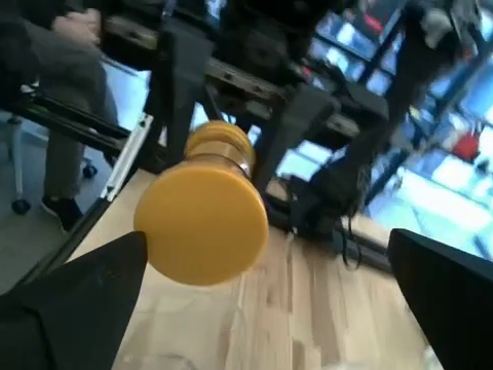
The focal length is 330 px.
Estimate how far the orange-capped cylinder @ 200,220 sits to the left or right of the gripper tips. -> Around 0.022 m to the left.
